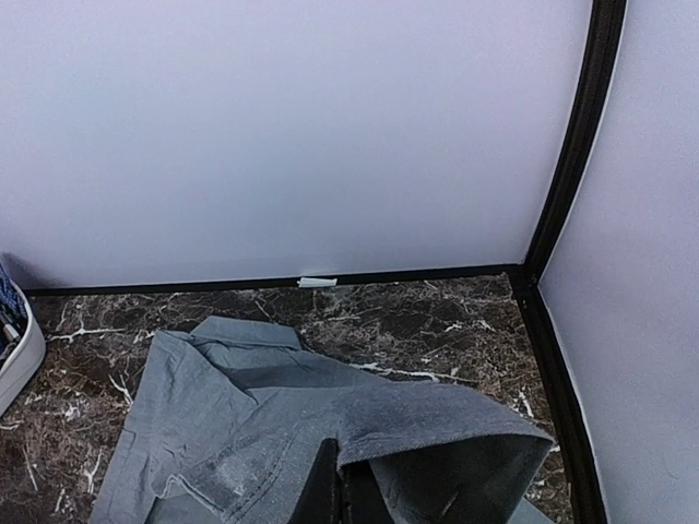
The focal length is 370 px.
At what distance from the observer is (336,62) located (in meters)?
0.378

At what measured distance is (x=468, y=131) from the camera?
1.440ft

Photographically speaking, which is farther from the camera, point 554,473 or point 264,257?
point 264,257

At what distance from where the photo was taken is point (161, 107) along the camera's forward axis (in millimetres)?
405

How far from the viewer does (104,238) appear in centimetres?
56.2

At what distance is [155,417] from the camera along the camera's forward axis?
43.6cm

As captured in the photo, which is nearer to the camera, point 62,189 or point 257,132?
point 257,132

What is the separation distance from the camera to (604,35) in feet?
0.990

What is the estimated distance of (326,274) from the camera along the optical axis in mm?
632

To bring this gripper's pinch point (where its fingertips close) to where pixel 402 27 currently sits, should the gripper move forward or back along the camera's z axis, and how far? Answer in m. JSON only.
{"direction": "forward", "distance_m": 0.252}

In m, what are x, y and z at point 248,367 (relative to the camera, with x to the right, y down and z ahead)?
(-0.127, 0.146, 0.497)

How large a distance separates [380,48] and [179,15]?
0.228 m

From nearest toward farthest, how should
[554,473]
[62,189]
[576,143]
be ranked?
[554,473] < [576,143] < [62,189]

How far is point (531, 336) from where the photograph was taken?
513 millimetres

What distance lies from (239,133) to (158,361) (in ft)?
1.139

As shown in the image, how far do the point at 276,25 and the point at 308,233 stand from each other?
306mm

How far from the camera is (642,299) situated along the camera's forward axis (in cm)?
32.8

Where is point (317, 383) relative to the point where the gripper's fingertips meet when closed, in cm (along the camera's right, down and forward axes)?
(-3.0, 10.8, 38.2)

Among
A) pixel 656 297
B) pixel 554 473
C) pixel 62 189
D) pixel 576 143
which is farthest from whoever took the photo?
pixel 62 189

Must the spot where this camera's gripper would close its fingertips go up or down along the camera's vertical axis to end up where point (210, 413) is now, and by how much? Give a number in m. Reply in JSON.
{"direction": "down", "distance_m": 0.148}

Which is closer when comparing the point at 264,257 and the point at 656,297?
the point at 656,297

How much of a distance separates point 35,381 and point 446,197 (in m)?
0.755

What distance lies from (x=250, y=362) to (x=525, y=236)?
1.565 ft

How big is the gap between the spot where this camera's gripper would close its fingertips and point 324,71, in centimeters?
39.6

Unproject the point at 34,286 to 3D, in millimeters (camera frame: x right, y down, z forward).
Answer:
(-700, 55, 659)

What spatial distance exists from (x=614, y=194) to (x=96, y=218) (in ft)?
2.505

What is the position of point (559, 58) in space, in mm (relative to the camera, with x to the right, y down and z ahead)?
(268, -248, 354)
